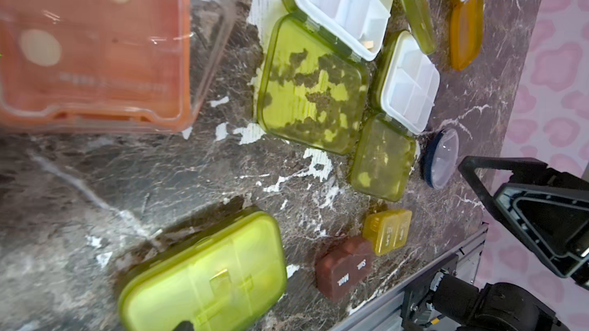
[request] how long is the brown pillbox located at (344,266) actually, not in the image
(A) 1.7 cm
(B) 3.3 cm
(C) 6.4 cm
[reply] (C)
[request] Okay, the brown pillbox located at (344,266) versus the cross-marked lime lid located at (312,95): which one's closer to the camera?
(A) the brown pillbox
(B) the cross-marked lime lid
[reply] (B)
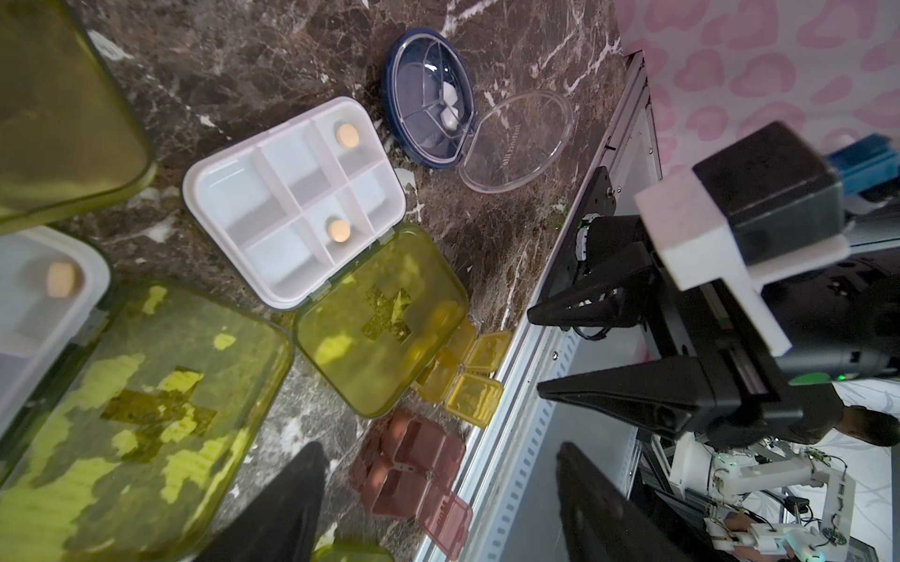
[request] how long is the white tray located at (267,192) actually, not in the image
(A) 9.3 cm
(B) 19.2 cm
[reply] (A)
